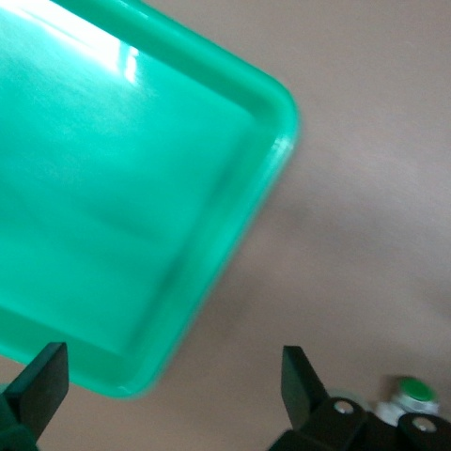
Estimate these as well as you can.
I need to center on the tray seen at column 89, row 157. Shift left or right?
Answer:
Left
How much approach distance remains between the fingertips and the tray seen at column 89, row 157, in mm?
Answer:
~90 mm
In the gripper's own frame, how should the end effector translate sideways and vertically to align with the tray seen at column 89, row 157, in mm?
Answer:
63 mm left, 103 mm up
